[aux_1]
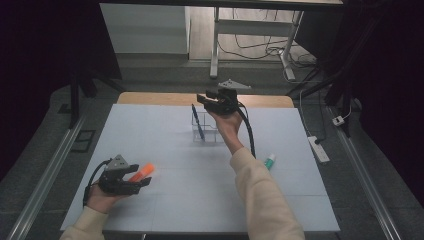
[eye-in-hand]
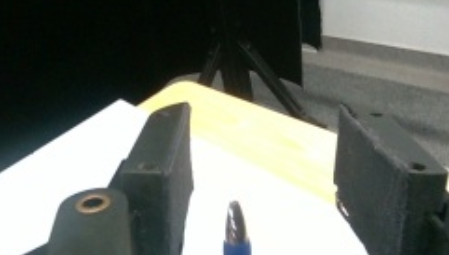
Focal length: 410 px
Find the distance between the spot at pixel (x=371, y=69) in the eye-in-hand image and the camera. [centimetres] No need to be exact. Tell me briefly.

The spot at pixel (x=371, y=69) in the eye-in-hand image sits about 162 centimetres away.

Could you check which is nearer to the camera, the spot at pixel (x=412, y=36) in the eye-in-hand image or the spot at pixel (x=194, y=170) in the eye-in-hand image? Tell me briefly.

I'd say the spot at pixel (x=194, y=170) in the eye-in-hand image.

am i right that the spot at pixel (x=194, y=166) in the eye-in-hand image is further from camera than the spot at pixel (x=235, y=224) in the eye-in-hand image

yes

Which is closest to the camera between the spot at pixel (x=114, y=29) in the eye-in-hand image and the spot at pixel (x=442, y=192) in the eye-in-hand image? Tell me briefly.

The spot at pixel (x=442, y=192) in the eye-in-hand image, I think.

